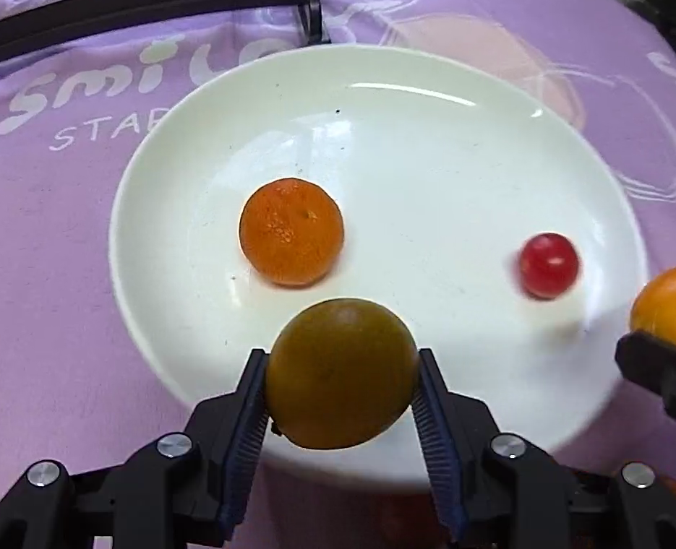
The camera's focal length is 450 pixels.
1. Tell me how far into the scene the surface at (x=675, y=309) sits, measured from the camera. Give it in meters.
About 0.102 meters.
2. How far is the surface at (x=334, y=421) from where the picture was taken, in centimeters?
About 9.9 centimeters.
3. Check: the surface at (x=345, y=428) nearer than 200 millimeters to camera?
Yes.
